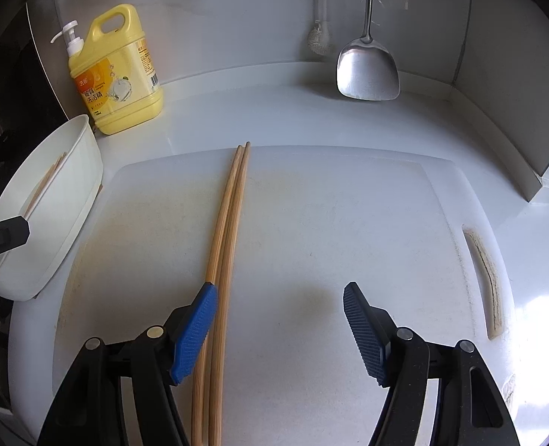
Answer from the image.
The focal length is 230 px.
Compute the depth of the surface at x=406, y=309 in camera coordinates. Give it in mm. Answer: 116 mm
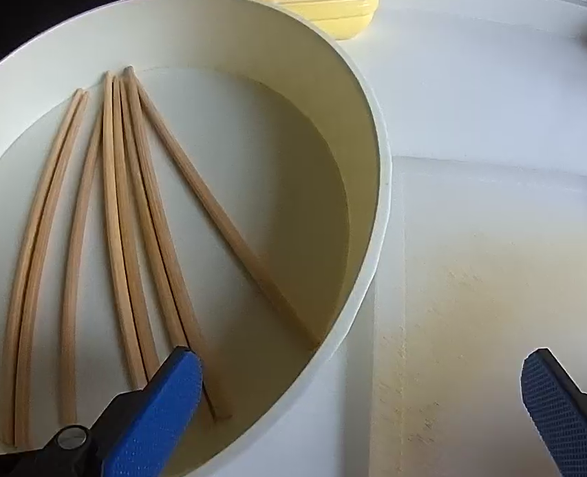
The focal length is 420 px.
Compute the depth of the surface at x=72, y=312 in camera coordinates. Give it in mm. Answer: 190 mm
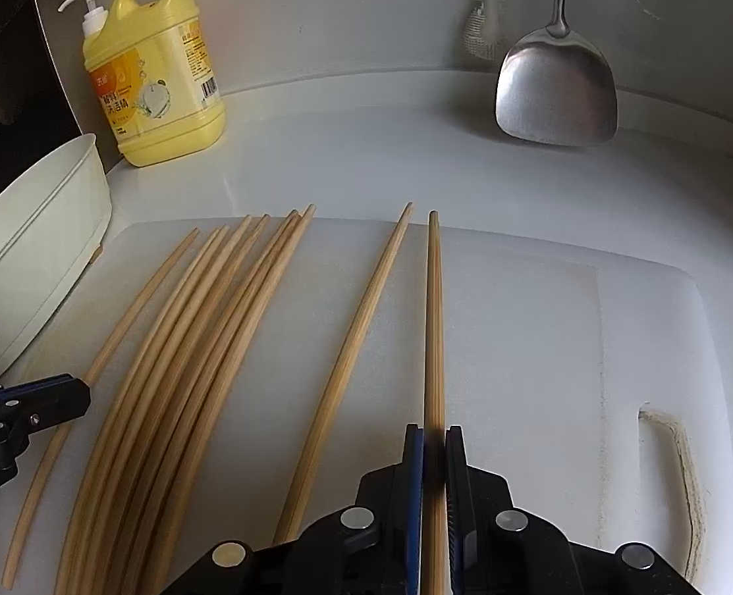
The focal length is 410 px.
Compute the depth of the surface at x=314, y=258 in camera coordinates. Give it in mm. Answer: 206 mm
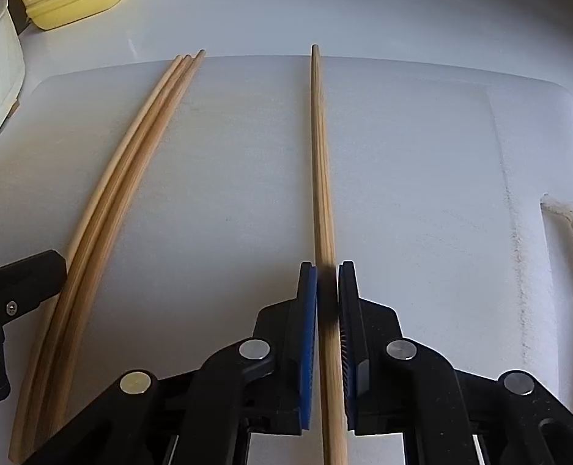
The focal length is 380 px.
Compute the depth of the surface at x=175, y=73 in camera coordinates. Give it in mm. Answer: 206 mm
